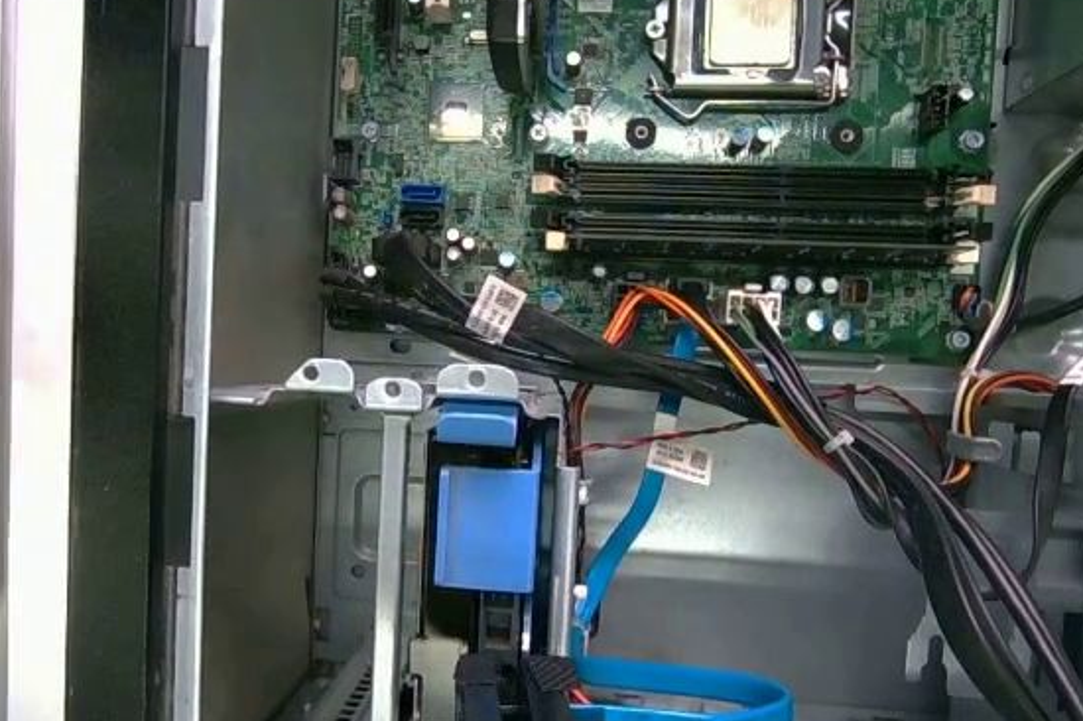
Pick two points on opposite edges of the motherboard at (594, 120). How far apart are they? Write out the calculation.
True size ≈ 24.5 cm
Edge pixels: (335, 111), (988, 135)
Apparent size = √((988 − 335)² + (135 − 111)²) = 653 px
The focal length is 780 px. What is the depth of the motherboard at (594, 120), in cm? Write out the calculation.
Depth = focal length × true size ÷ apparent size = 780 × 24.5 ÷ 653 = 29.3 cm
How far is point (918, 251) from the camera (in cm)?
27.3
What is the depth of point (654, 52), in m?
0.294
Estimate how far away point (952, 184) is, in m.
0.271
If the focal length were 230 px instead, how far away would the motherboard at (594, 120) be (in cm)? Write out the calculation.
Depth = focal length × true size ÷ apparent size = 230 × 24.5 ÷ 653 = 8.6 cm
